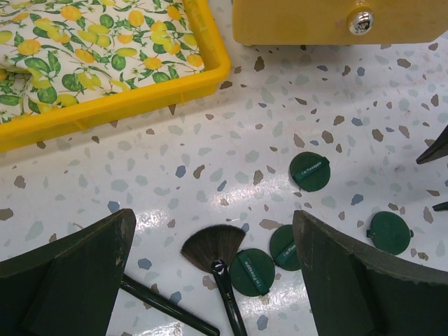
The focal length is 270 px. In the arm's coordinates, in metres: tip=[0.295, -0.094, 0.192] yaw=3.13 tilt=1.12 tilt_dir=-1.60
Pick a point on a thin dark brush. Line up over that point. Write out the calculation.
Thin dark brush: at (215, 243)
Going straight down, the gripper lands at: (213, 233)
Gap right in the picture ≈ 0.002 m
Gap up in the picture ≈ -0.011 m
Picture right, in the arm's axes = (cos(yaw), sin(yaw)) = (cos(3.13), sin(3.13)) = (-1.000, 0.012)
Picture up, in the arm's axes = (-sin(yaw), cos(yaw)) = (-0.012, -1.000)
Move = gap right × picture right + gap up × picture up = 0.002 × (-1.000, 0.012) + (-0.011) × (-0.012, -1.000) = (-0.002, 0.011) m
Goal = tip + move = (0.295, -0.094) + (-0.002, 0.011) = (0.293, -0.083) m
Distance to move = √((-0.002)² + 0.011²) = 0.011 m
Lined up before moving (within 0.02 m)? 0.011 < 0.02, so yes
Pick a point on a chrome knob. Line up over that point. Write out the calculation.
Chrome knob: at (361, 21)
Going straight down, the gripper lands at: (213, 233)
Gap right in the picture ≈ 0.128 m
Gap up in the picture ≈ 0.174 m
Picture right, in the arm's axes = (cos(yaw), sin(yaw)) = (cos(3.13), sin(3.13)) = (-1.000, 0.012)
Picture up, in the arm's axes = (-sin(yaw), cos(yaw)) = (-0.012, -1.000)
Move = gap right × picture right + gap up × picture up = 0.128 × (-1.000, 0.012) + 0.174 × (-0.012, -1.000) = (-0.130, -0.172) m
Goal = tip + move = (0.295, -0.094) + (-0.130, -0.172) = (0.165, -0.266) m
Distance to move = √((-0.130)² + (-0.172)²) = 0.216 m
Lined up before moving (within 0.02 m)? 0.216 ≥ 0.02, so no
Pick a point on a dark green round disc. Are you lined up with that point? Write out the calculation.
Dark green round disc: at (282, 239)
Going straight down, the gripper lands at: (213, 233)
Gap right in the picture ≈ 0.080 m
Gap up in the picture ≈ -0.007 m
Picture right, in the arm's axes = (cos(yaw), sin(yaw)) = (cos(3.13), sin(3.13)) = (-1.000, 0.012)
Picture up, in the arm's axes = (-sin(yaw), cos(yaw)) = (-0.012, -1.000)
Move = gap right × picture right + gap up × picture up = 0.080 × (-1.000, 0.012) + (-0.007) × (-0.012, -1.000) = (-0.080, 0.008) m
Goal = tip + move = (0.295, -0.094) + (-0.080, 0.008) = (0.215, -0.086) m
Distance to move = √((-0.080)² + 0.008²) = 0.080 m
Lined up (within 0.02 m)? 0.080 ≥ 0.02, so no
